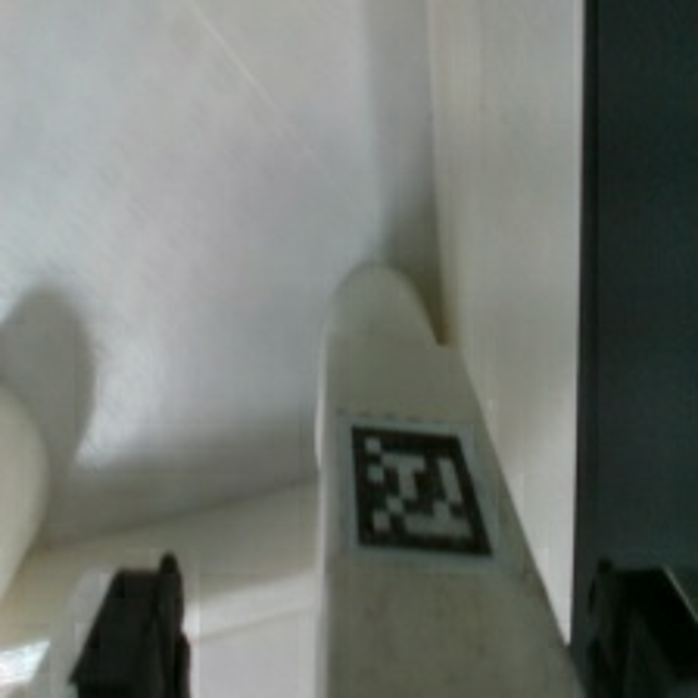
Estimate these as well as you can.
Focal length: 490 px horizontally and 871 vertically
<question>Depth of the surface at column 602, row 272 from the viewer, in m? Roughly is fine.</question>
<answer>0.14 m</answer>
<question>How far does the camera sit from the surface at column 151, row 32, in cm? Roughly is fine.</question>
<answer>12 cm</answer>
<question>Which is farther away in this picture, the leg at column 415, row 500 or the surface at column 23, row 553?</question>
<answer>the surface at column 23, row 553</answer>
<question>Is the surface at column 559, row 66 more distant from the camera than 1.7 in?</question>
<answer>yes</answer>
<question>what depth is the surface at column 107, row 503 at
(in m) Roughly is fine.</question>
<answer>0.15 m</answer>
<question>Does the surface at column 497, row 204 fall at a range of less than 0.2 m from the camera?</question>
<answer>yes</answer>
